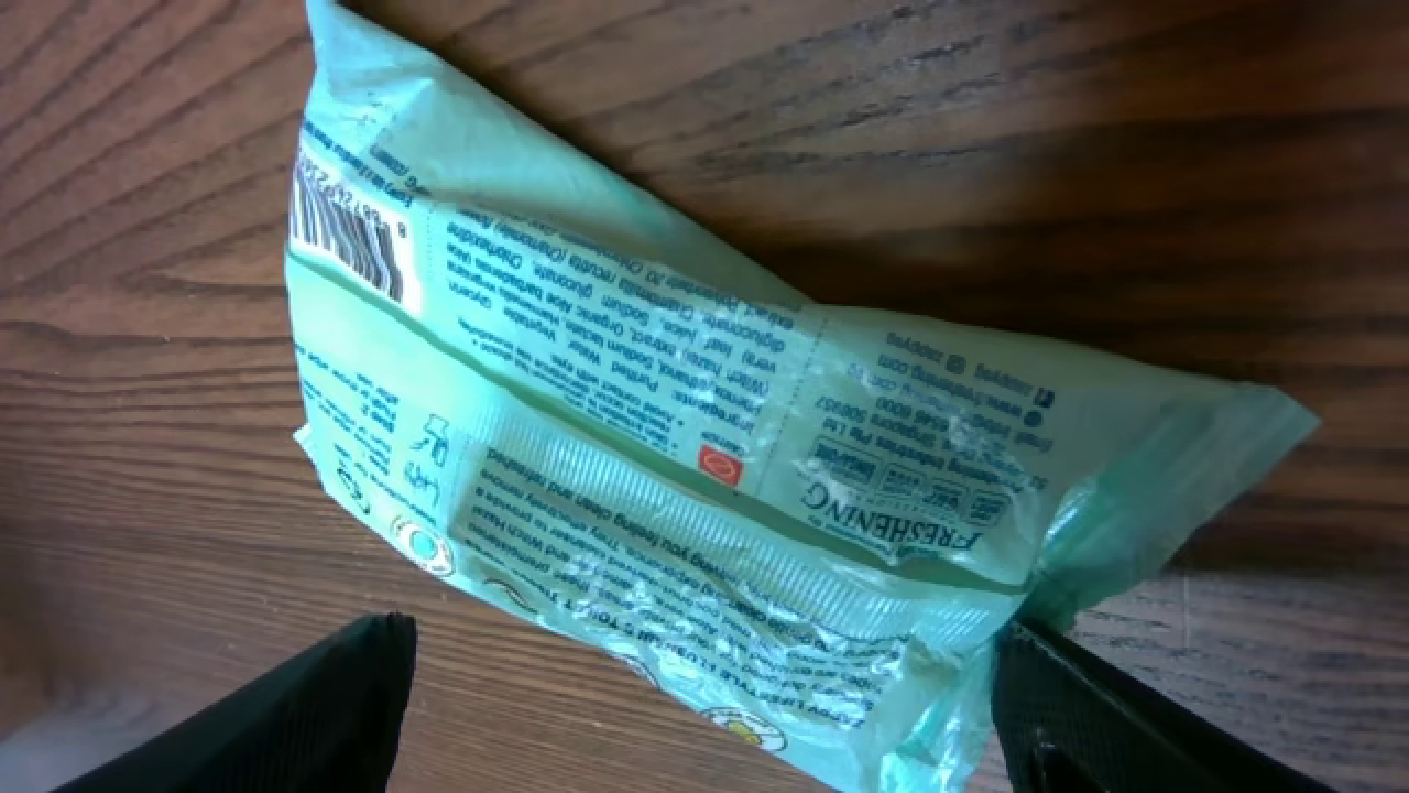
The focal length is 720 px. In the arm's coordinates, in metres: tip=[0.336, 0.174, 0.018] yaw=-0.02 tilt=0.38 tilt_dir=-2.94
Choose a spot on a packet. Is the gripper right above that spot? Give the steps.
Packet: pixel (705, 485)
Going straight down, the gripper lands at: (696, 655)
Offset right in the image ≈ 0.000 m
Offset up in the image ≈ 0.025 m
Image right, in the arm's axes = (cos(yaw), sin(yaw)) = (cos(-0.02), sin(-0.02)) = (1.000, -0.020)
Image up, in the arm's axes = (-sin(yaw), cos(yaw)) = (0.020, 1.000)
Move = offset right * image right + offset up * image up = 0.000 * (1.000, -0.020) + 0.025 * (0.020, 1.000) = (0.001, 0.025) m
Target = tip + move = (0.336, 0.174) + (0.001, 0.025) = (0.337, 0.199) m
Distance to move = sqrt(0.001^2 + 0.025^2) = 0.025 m
Lined up (within 0.02 m)? 0.025 >= 0.02, so no
